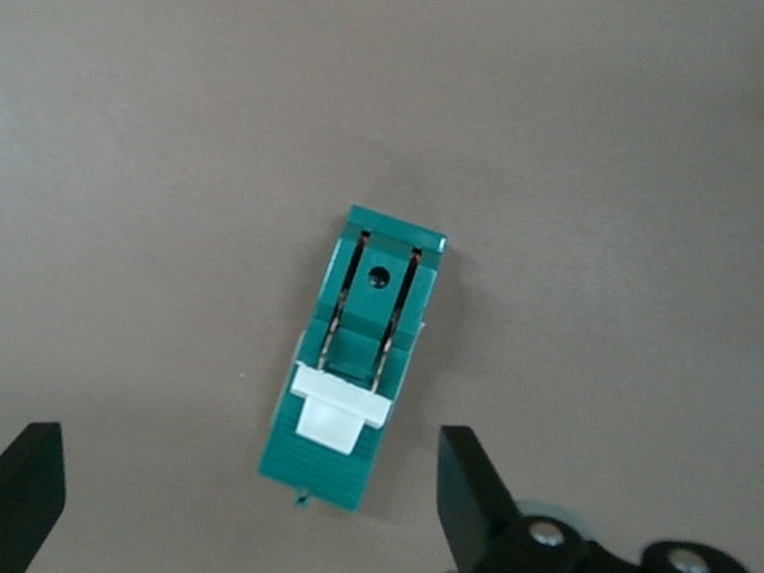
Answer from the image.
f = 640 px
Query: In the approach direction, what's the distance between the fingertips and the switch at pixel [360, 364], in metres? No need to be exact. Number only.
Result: 0.09
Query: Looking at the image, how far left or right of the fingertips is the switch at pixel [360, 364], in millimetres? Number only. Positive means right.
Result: +38
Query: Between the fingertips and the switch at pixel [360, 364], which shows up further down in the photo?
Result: the fingertips
